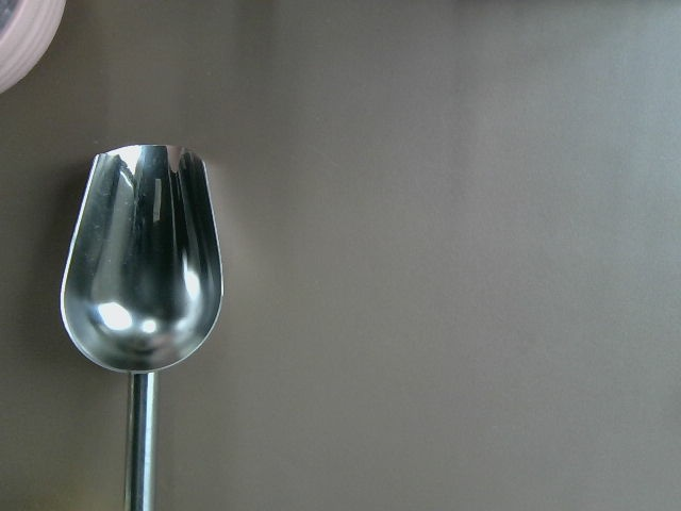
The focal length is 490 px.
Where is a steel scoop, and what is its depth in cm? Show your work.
Location: (143, 276)
Edges: (61, 308), (203, 339)
Size in pixels = sqrt((203 - 61)**2 + (339 - 308)**2) = 145 px
Physical size ~ 8.8 cm
Depth = focal length * physical size / size in pixels = 490 * 8.8 / 145 = 29.7 cm
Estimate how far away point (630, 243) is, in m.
0.374
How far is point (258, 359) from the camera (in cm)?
35.6
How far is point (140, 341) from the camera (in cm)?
32.3
